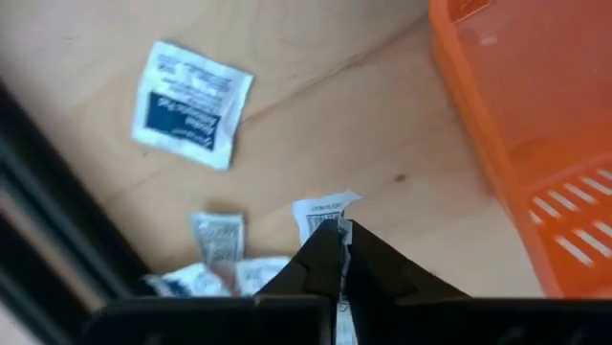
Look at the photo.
The scene depth at the blue-and-white packet located at column 191, row 105 is 14.1 cm.
The range from the camera to the spot at pixel column 593, row 45 is 12.1 cm.
The camera sees the spot at pixel column 87, row 271 at a depth of 15.3 cm.
The spot at pixel column 148, row 180 is at a depth of 15.7 cm.
By my estimate, the spot at pixel column 31, row 152 is 14.2 cm from the camera.
